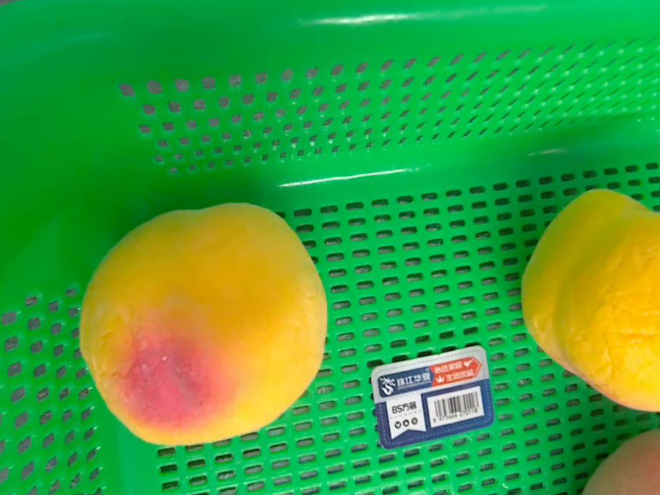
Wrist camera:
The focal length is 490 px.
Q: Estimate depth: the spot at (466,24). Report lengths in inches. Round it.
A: That's 5in.
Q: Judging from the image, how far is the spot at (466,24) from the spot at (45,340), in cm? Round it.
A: 15cm
